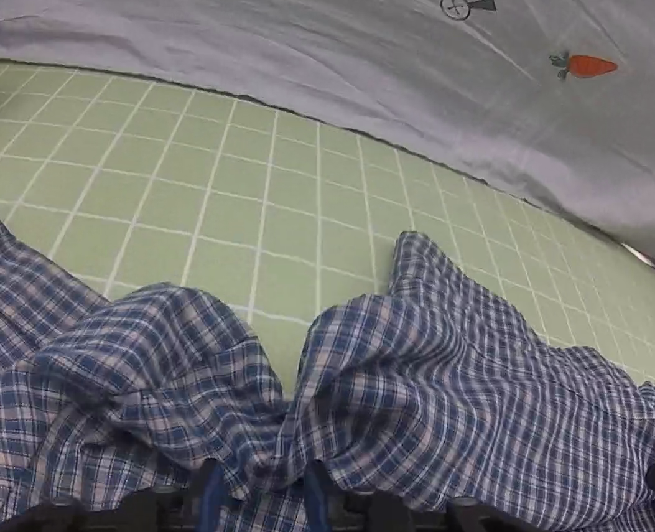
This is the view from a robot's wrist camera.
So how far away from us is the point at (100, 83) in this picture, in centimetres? ~36 centimetres
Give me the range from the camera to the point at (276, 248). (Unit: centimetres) ~28 centimetres
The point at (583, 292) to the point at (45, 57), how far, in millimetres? ~563 millimetres
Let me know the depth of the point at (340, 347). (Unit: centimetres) ~17 centimetres
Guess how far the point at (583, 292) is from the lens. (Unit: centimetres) ~41 centimetres
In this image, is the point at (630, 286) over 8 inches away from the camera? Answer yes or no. yes
